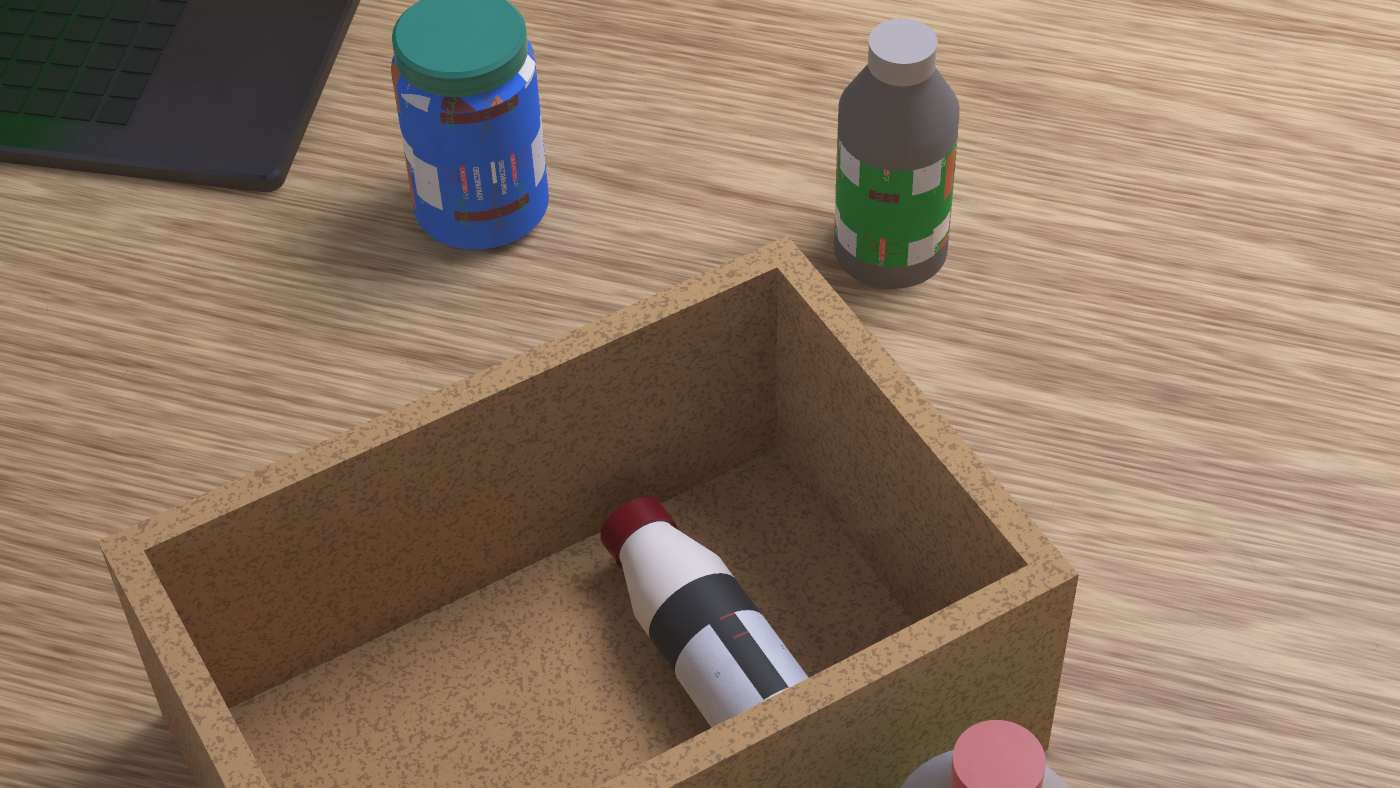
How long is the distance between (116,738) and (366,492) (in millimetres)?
155

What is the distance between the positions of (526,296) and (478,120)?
9.4 centimetres

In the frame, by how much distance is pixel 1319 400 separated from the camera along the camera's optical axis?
3.411ft

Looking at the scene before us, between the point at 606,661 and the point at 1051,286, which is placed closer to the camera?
the point at 606,661

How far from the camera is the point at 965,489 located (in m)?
0.86

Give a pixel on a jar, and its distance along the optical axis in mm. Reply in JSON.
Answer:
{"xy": [470, 121], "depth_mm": 1041}

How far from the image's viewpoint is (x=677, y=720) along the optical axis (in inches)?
36.79

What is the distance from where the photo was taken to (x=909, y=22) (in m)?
1.02

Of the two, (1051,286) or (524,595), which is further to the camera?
(1051,286)

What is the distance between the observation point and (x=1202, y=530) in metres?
0.99

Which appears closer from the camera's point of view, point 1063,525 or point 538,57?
point 1063,525

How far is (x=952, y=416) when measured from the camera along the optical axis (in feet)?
3.41

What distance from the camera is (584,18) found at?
1.22 m

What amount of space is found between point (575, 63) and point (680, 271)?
0.16m

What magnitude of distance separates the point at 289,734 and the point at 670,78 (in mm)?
421

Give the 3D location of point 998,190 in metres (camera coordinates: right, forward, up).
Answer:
(0.146, 1.130, 0.100)

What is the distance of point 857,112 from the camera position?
1025 mm

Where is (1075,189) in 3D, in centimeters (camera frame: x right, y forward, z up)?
(18.4, 113.0, 10.0)
